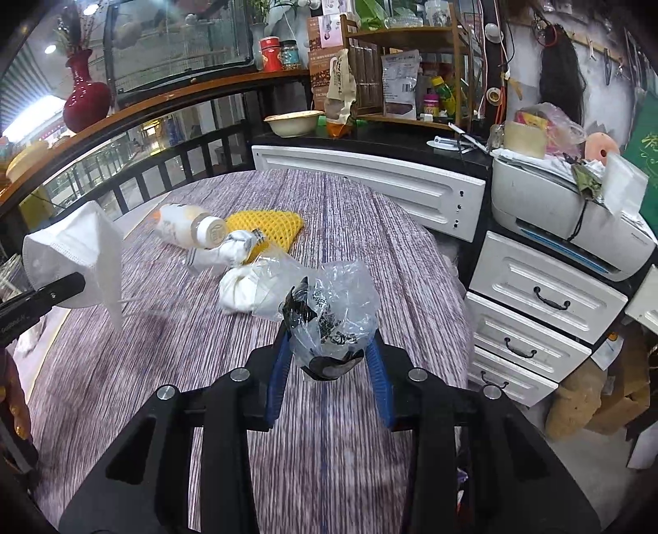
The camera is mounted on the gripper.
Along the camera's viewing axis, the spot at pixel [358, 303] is 108 millimeters out.
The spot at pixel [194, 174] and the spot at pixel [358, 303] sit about 1485 millimeters from each other.
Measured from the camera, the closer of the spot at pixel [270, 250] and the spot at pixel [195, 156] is the spot at pixel [270, 250].
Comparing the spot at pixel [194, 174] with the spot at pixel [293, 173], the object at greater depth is the spot at pixel [194, 174].
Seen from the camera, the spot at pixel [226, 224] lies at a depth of 297 millimeters.
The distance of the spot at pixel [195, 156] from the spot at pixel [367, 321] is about 1488 millimeters.
